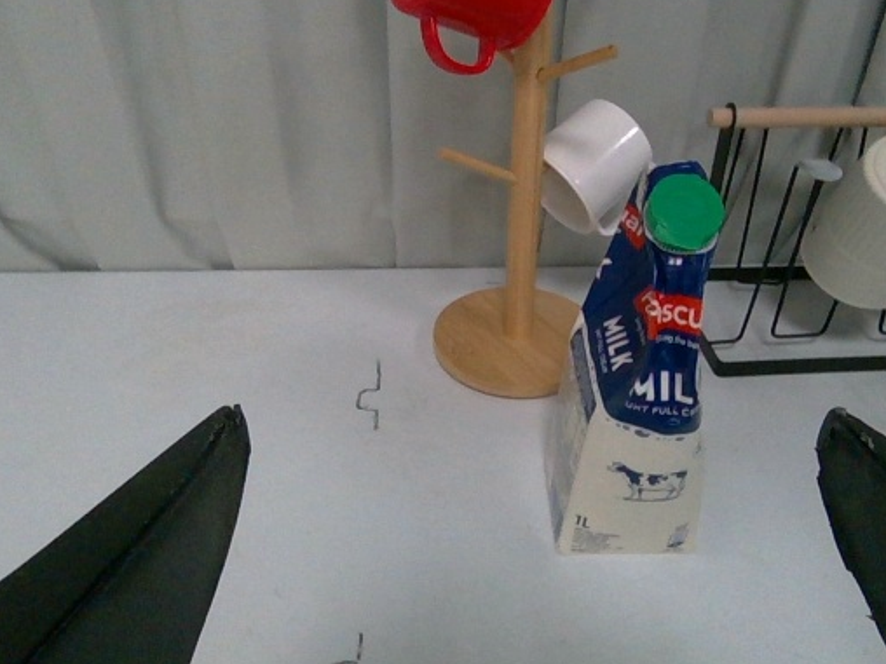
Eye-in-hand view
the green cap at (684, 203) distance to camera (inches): 10.8
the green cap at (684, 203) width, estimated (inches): 1.2
